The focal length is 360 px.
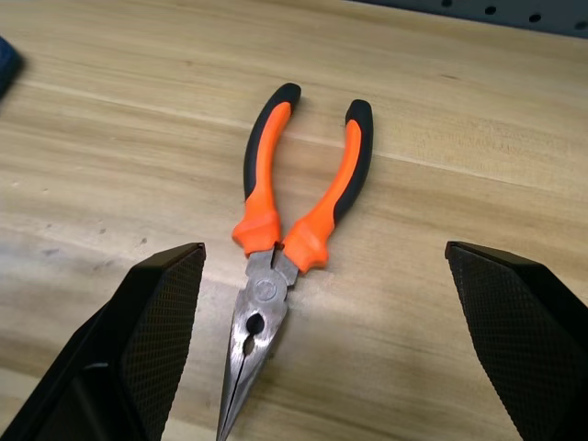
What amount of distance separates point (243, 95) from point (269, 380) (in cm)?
14.6

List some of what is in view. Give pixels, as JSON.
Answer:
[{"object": "orange-and-black-handled steel needle-nose pliers", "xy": [291, 266]}]

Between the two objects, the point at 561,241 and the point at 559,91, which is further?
the point at 559,91

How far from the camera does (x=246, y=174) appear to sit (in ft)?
0.554

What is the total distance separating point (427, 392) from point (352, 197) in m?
0.087

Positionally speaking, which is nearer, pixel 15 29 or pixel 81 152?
pixel 81 152

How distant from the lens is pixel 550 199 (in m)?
0.178

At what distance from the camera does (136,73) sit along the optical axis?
0.206m

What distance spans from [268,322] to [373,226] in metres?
0.067

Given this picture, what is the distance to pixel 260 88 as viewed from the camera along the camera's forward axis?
0.662 feet

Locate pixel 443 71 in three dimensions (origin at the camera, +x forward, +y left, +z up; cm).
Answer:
(20.5, -8.8, 8.5)

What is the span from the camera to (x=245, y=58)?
0.209 metres

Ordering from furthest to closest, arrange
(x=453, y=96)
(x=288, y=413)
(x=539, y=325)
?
(x=453, y=96) → (x=288, y=413) → (x=539, y=325)

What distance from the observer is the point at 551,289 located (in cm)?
6.9

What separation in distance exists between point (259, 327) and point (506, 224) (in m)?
0.127

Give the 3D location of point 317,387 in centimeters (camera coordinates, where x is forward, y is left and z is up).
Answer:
(14.9, -1.2, -6.9)

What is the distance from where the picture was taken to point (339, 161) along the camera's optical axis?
0.607 feet

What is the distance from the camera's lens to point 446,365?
152mm
